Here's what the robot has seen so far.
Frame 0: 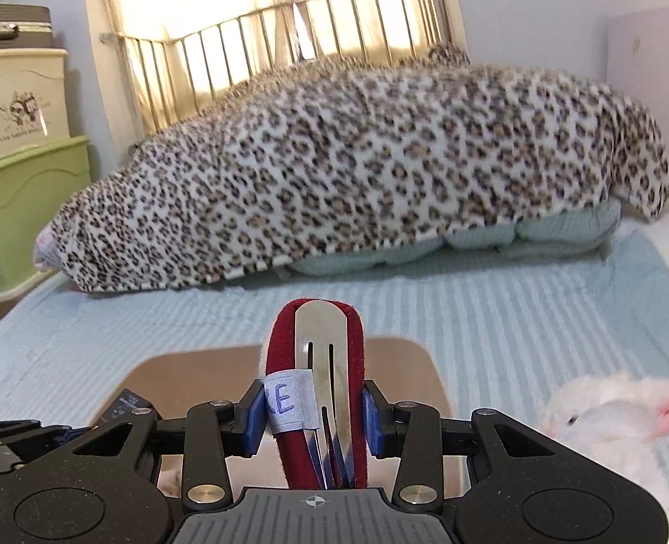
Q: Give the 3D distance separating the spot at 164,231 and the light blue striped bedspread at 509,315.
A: 64.8 cm
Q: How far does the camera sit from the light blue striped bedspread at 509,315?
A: 47.2 cm
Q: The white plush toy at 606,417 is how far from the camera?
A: 16.6 cm
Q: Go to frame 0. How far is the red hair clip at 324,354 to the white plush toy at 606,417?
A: 19.1 cm
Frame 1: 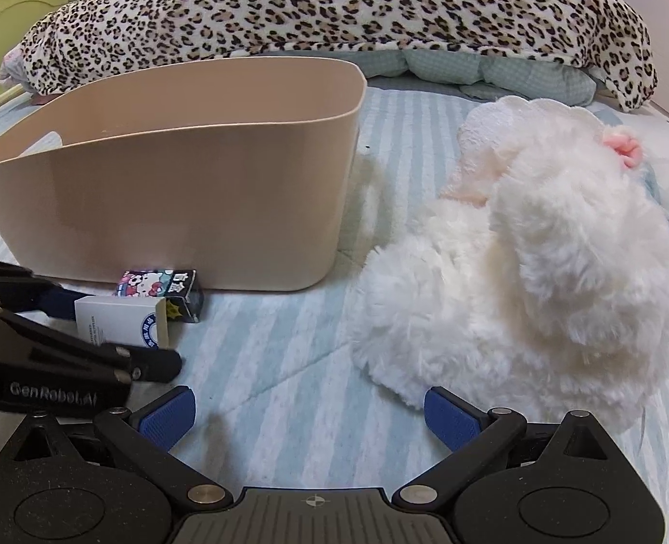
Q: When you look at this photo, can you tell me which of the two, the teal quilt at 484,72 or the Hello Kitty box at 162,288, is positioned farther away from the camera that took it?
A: the teal quilt
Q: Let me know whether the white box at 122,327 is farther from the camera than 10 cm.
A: yes
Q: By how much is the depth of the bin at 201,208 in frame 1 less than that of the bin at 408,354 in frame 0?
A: 13.0 cm
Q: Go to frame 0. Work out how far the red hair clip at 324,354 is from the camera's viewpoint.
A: 12.4 cm
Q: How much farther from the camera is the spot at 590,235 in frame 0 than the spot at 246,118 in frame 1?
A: 23.2 cm
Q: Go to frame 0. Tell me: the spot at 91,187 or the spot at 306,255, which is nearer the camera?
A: the spot at 306,255
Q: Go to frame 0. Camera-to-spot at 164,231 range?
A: 67.6 cm
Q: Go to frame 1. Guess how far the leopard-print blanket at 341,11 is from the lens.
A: 48.1 cm
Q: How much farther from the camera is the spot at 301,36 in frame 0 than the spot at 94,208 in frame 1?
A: 141.5 cm
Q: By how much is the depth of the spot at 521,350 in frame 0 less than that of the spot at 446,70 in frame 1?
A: 16.9 cm
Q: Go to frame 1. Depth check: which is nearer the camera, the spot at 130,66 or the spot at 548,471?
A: the spot at 548,471
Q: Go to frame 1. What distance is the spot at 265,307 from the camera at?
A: 21.3 cm
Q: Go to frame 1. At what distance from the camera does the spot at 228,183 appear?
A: 16.2 cm
